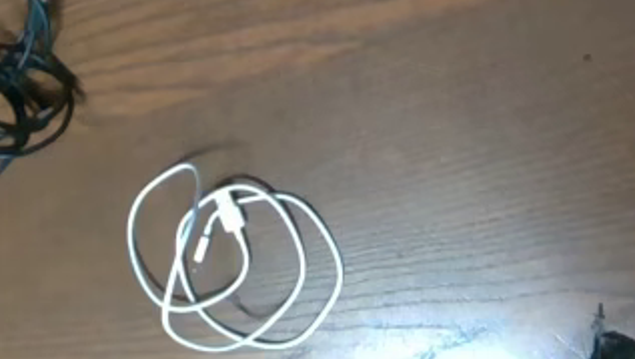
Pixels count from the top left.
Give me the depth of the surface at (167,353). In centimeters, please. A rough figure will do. Approx. 46 centimeters
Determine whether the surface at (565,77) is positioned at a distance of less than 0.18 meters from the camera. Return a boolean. False
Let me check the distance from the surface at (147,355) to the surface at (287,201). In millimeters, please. Approx. 158 millimeters
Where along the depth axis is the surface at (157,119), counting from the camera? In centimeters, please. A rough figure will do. Approx. 44 centimeters
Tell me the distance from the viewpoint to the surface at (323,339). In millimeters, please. Approx. 424 millimeters
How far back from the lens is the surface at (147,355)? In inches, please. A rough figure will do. Approx. 18 inches
